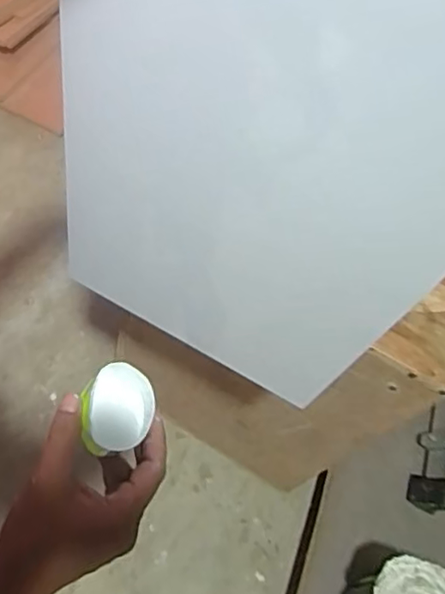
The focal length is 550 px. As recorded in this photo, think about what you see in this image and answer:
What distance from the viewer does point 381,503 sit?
141.6 centimetres

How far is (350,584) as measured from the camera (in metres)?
1.289

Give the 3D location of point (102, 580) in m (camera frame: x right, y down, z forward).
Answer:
(-0.262, 0.543, 1.258)

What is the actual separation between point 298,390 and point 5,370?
0.938 meters

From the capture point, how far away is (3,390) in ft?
4.435

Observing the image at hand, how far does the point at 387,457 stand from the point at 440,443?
0.127 m

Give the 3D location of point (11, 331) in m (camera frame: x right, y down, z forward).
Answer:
(-0.560, 0.070, 1.423)

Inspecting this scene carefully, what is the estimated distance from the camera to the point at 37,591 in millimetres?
375

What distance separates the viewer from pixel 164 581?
4.294 ft

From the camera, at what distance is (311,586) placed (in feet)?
4.344

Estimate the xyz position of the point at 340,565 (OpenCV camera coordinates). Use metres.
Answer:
(0.222, 0.510, 1.331)

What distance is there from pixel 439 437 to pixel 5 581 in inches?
48.88

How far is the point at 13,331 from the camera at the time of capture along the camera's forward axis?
56.06 inches

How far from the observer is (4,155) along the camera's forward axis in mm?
1648

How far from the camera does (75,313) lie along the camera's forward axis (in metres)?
1.515
